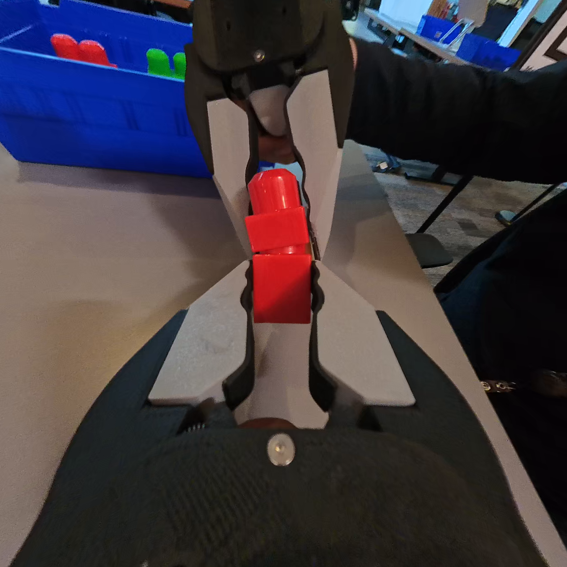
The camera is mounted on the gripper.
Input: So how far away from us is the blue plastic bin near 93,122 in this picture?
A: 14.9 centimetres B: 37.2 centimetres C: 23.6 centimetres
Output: C
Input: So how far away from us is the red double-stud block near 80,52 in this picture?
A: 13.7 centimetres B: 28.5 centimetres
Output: B
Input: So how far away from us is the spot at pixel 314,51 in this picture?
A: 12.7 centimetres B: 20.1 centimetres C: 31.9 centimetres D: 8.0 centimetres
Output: A
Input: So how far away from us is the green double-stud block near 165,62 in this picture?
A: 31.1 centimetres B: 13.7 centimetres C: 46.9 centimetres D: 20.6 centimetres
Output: A
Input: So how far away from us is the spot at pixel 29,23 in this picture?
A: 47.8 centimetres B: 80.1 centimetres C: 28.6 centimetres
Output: C
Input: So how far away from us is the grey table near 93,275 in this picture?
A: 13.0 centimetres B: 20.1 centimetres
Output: B
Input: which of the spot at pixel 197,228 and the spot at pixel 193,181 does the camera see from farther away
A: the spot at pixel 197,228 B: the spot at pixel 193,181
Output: B
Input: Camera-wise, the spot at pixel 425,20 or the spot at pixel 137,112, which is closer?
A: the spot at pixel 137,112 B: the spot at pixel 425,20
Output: A
